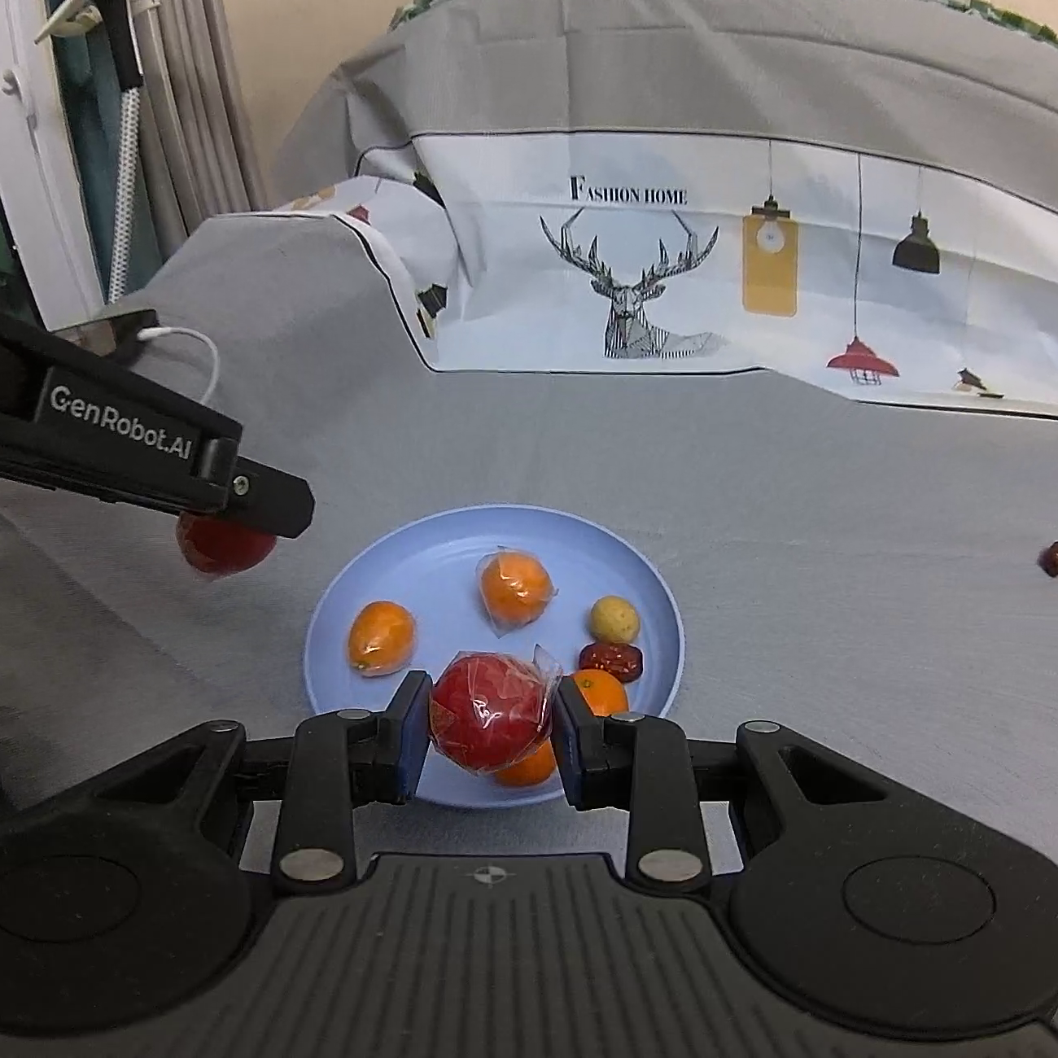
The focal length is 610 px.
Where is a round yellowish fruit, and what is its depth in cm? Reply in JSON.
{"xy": [613, 618], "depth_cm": 31.0}
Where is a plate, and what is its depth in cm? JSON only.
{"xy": [423, 567], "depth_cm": 36.4}
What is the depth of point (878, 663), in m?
0.29
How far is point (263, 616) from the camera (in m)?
0.33
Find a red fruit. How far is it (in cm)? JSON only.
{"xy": [215, 545], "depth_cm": 17.1}
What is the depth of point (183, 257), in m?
0.47
